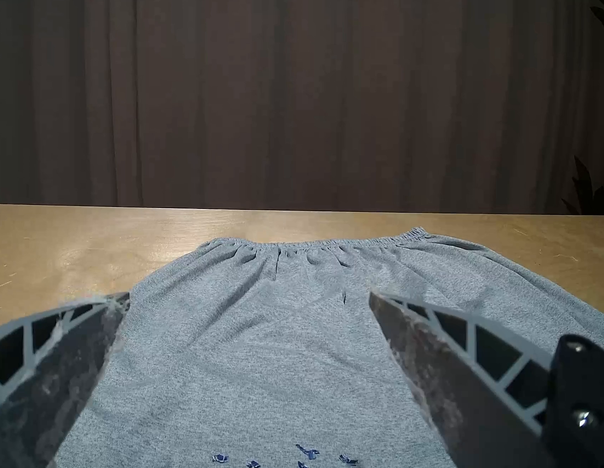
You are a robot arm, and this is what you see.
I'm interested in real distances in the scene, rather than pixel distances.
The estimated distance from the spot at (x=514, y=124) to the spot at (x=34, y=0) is 64.6in.
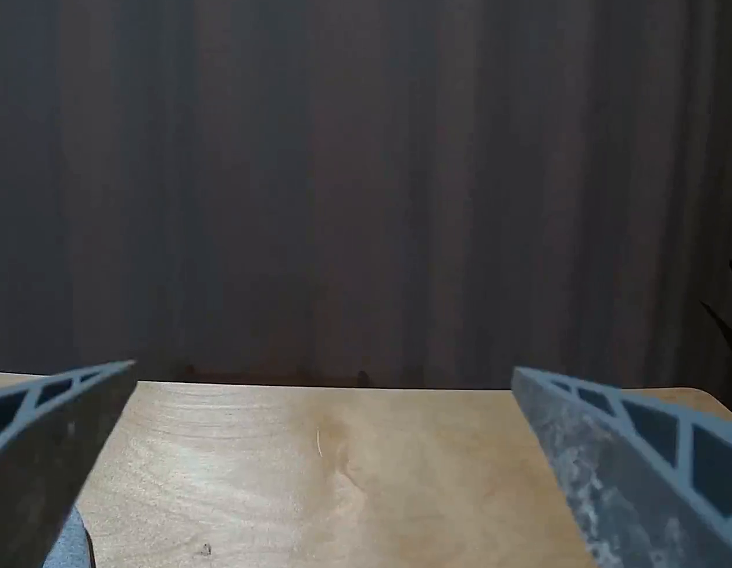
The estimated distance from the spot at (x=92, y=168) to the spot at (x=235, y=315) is 16.0in.
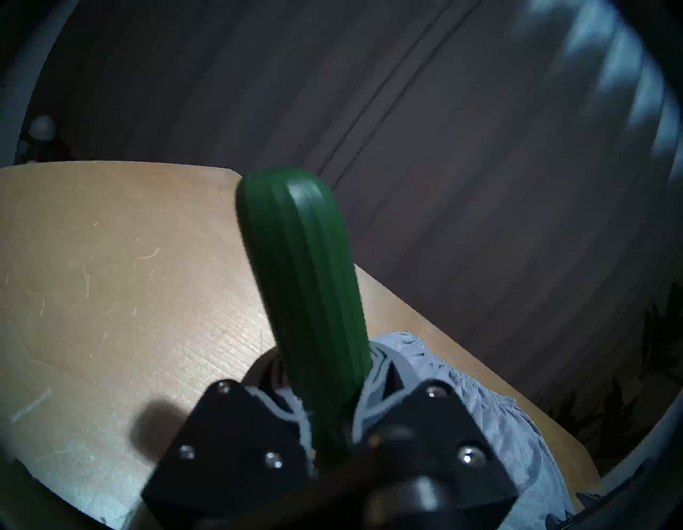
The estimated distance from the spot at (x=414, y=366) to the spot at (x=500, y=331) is 42.8in.
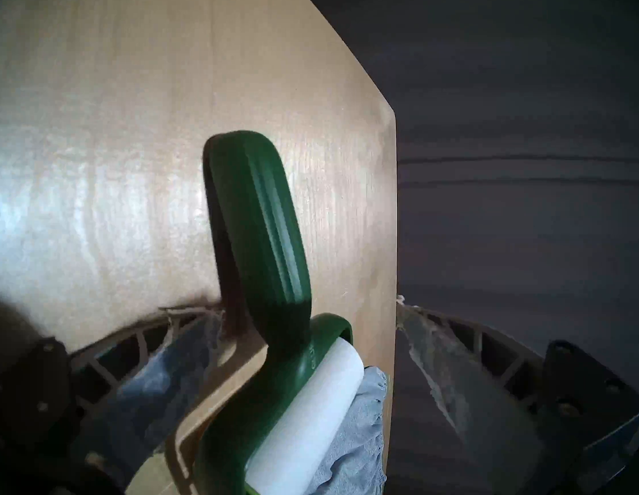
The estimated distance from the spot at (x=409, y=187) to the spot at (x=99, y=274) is 43.5in.
